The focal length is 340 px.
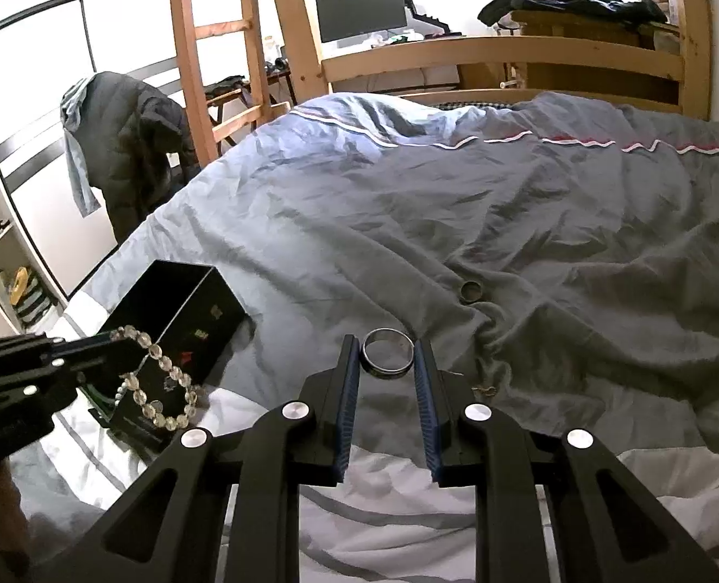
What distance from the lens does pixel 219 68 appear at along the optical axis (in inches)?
80.38

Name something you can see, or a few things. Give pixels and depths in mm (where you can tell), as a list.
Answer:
- wooden bed rail [497, 53]: 600 mm
- silver ring [388, 351]
- white striped sheet [388, 514]: 170 mm
- grey duvet [578, 220]: 289 mm
- dark ring [472, 291]

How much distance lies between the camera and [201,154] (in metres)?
0.703

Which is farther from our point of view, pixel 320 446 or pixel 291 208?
pixel 291 208

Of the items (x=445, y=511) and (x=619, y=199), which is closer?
(x=445, y=511)

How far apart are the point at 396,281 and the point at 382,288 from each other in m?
0.015

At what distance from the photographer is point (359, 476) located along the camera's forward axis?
0.196 metres

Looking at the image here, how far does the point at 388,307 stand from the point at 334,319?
5.0 cm

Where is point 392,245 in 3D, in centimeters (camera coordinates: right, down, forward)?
(3.3, -4.6, 33.3)

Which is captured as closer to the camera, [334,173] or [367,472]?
[367,472]

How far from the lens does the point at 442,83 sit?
1.656 metres

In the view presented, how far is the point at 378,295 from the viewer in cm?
30.2

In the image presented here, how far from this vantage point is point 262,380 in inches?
10.59

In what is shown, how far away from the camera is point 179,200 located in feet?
1.575

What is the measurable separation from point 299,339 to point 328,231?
13.2cm

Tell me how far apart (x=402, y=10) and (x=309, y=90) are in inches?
44.16

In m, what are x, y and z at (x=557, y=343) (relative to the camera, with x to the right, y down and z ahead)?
(0.140, 0.039, 0.208)

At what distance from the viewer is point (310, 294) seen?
320 millimetres
